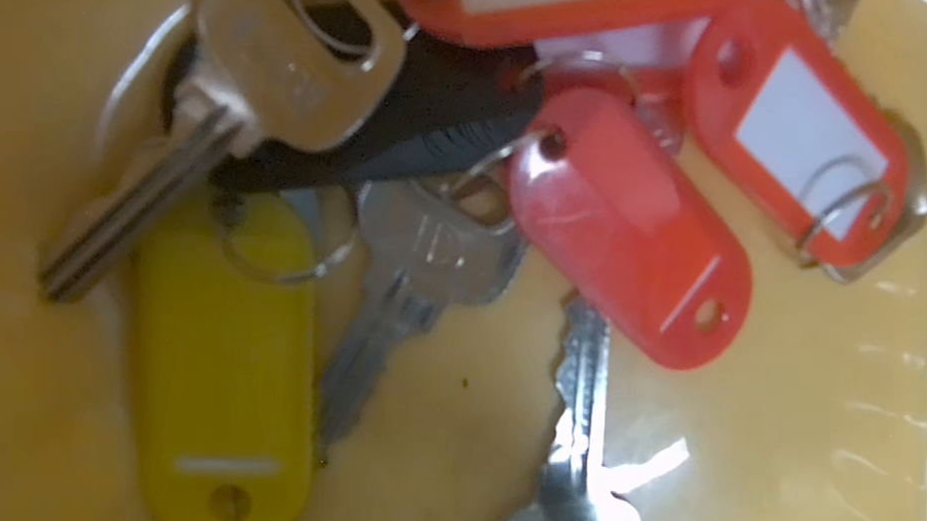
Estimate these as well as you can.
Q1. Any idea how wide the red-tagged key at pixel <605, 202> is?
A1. It measures about 2.2 cm.

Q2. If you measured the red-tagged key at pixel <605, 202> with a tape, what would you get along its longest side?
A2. Around 4.5 cm long.

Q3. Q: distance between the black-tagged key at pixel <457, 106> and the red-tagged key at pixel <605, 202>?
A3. It comes to 2.3 cm.

